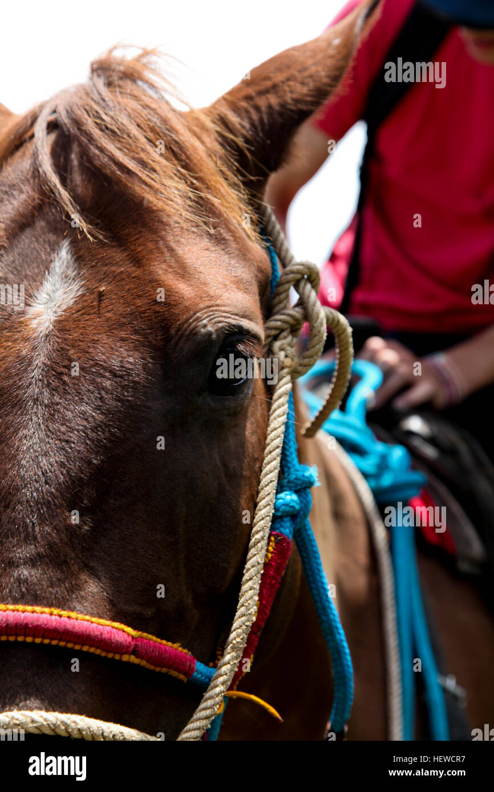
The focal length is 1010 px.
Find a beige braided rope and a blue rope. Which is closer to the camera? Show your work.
Beige braided rope: pixel (384, 592), depth ≈ 112.7 cm
Blue rope: pixel (308, 550), depth ≈ 95.0 cm
Comparison: 95.0 < 112.7
Closer to the camera: blue rope
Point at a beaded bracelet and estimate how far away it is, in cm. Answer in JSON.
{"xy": [448, 377], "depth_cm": 130.6}
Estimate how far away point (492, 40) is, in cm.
127.0
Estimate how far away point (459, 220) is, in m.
1.386
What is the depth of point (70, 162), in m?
0.898
